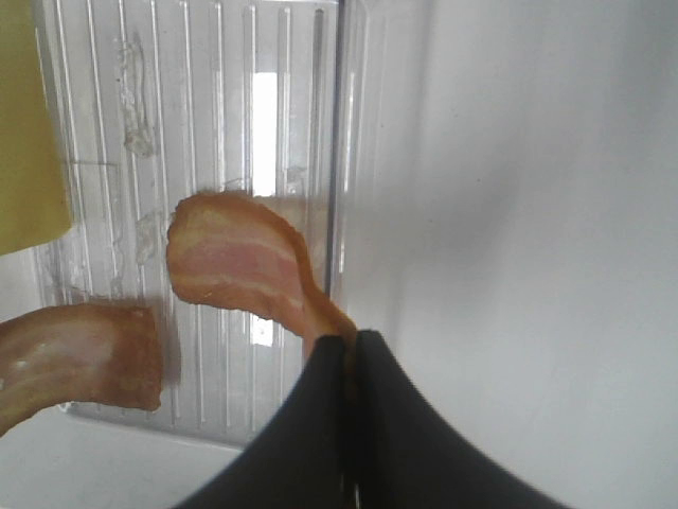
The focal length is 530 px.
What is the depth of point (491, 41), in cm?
15.6
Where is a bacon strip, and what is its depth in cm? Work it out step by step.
Location: (86, 352)
Edge pixels: (66, 305), (81, 399)
Span in pixels = sqrt((81 - 66)**2 + (399 - 305)**2) = 95 px
Real span ~ 3.7 cm
Distance = focal length * real span / span in pixels = 530 * 3.7 / 95 = 20.6 cm
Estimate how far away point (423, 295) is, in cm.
18.7
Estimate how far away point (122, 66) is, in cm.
17.9
